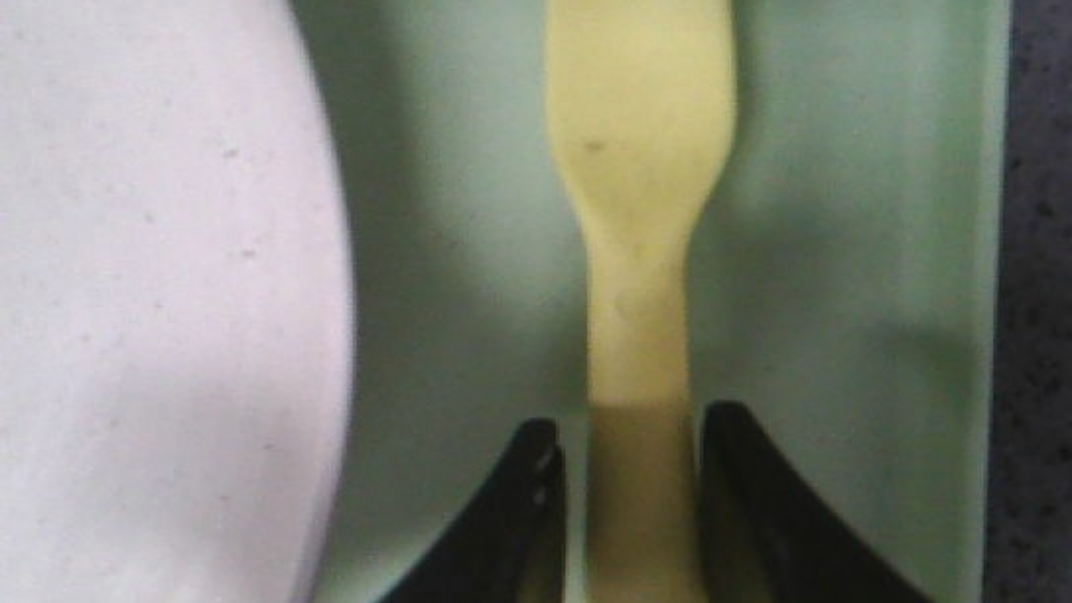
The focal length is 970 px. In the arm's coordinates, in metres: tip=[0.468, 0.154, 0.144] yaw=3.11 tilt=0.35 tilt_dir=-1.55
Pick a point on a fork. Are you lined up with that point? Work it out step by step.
Fork: at (641, 56)
Spot straight below the gripper: (649, 487)
Offset right in the picture ≈ 0.000 m
Offset up in the picture ≈ 0.053 m
Picture right, in the arm's axes = (cos(yaw), sin(yaw)) = (cos(3.11), sin(3.11)) = (-1.000, 0.032)
Picture up, in the arm's axes = (-sin(yaw), cos(yaw)) = (-0.032, -1.000)
Move = offset right × picture right + offset up × picture up = 0.000 × (-1.000, 0.032) + 0.053 × (-0.032, -1.000) = (-0.002, -0.053) m
Target = tip + move = (0.468, 0.154) + (-0.002, -0.053) = (0.466, 0.101) m
Distance to move = √((-0.002)² + (-0.053)²) = 0.053 m
Lined up (within 0.02 m)? 0.053 ≥ 0.02, so no
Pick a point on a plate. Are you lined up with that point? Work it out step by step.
Plate: at (178, 282)
Spot straight below the gripper: (649, 487)
Offset right in the picture ≈ -0.063 m
Offset up in the picture ≈ 0.025 m
Picture right, in the arm's axes = (cos(yaw), sin(yaw)) = (cos(3.11), sin(3.11)) = (-1.000, 0.032)
Picture up, in the arm's axes = (-sin(yaw), cos(yaw)) = (-0.032, -1.000)
Move = offset right × picture right + offset up × picture up = -0.063 × (-1.000, 0.032) + 0.025 × (-0.032, -1.000) = (0.062, -0.027) m
Target = tip + move = (0.468, 0.154) + (0.062, -0.027) = (0.530, 0.127) m
Distance to move = √(0.062² + (-0.027)²) = 0.068 m
Lined up (within 0.02 m)? 0.068 ≥ 0.02, so no
